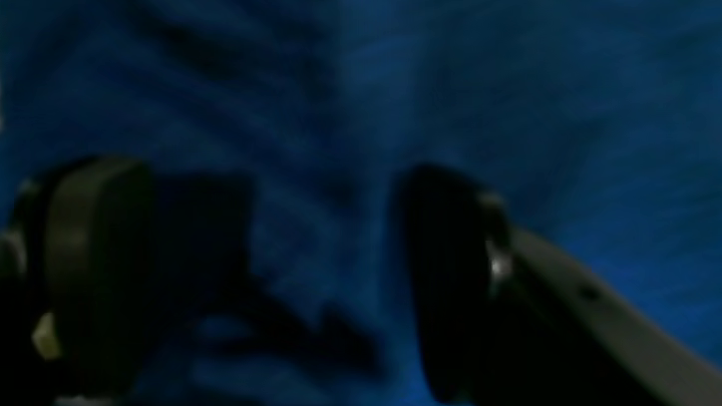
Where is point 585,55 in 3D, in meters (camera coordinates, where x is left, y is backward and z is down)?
(-0.048, -0.134, -0.032)

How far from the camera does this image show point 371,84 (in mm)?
127

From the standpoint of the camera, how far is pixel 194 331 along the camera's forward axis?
0.438 ft

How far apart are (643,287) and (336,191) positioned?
0.073 meters

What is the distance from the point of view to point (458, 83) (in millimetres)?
133

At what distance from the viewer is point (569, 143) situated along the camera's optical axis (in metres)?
0.133

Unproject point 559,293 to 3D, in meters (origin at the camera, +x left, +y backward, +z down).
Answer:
(-0.026, -0.079, 0.012)

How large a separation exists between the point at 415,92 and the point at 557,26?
0.111 ft

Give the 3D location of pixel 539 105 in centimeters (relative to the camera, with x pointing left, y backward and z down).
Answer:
(-3.9, -13.4, -2.1)

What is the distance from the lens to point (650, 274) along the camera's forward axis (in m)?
0.136

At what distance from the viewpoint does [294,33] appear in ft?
0.424

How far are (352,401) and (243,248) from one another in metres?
0.046

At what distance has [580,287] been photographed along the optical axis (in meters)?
0.081

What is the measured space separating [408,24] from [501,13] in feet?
0.069

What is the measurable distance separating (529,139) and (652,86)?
1.10 inches

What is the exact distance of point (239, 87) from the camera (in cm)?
13.1

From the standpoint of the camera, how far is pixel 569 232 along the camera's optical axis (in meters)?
0.134
